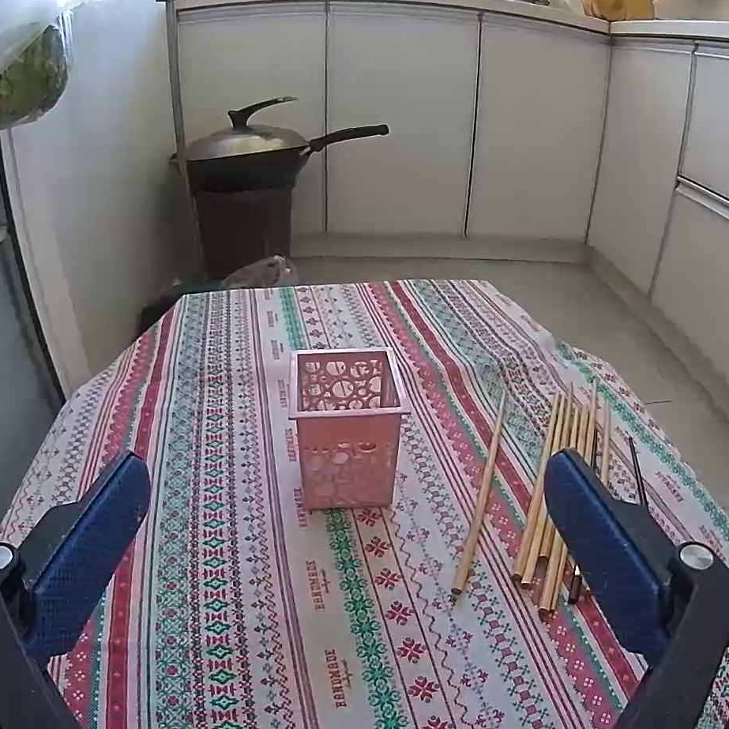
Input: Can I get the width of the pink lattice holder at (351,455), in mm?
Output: I'd estimate 68 mm.
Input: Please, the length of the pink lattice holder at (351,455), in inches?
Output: Roughly 4.7 in at its longest.
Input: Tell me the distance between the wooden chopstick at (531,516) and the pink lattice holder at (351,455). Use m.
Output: Roughly 0.152 m in a straight line.
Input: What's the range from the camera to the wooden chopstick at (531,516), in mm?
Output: 337 mm or so.
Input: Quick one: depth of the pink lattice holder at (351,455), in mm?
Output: Estimated at 327 mm.
